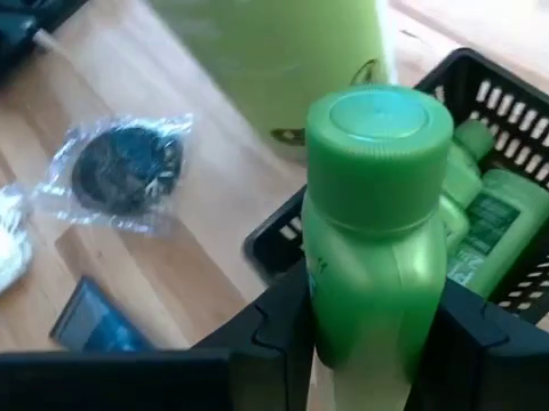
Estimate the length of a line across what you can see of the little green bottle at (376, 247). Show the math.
Actual size ≈ 2.6 cm
Edge pixels: (304, 244), (448, 251)
Apparent size = √((448 - 304)² + (251 - 244)²) = 144 px
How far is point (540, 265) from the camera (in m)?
0.182
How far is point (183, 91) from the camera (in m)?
0.304
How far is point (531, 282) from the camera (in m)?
0.173
